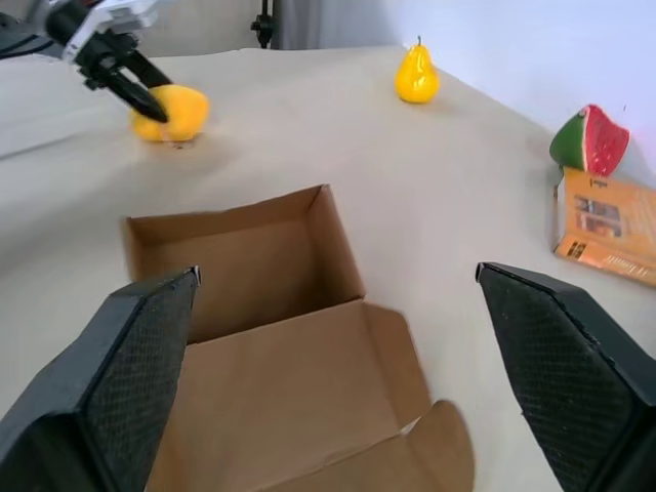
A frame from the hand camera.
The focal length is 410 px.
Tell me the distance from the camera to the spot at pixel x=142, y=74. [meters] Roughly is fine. 0.43 m
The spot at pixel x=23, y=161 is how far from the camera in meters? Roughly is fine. 0.43 m
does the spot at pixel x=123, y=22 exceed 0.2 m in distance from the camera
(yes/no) yes
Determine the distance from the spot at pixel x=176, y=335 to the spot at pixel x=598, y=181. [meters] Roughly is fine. 0.56 m
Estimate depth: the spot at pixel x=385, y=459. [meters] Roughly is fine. 0.25 m
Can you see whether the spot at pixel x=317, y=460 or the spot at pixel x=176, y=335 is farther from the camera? the spot at pixel x=317, y=460
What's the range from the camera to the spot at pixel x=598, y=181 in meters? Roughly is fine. 0.49 m
